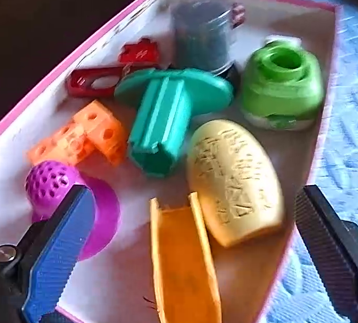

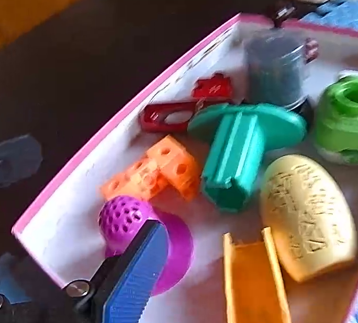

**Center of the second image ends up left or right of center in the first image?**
left

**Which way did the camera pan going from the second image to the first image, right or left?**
right

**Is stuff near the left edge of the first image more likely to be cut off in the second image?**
no

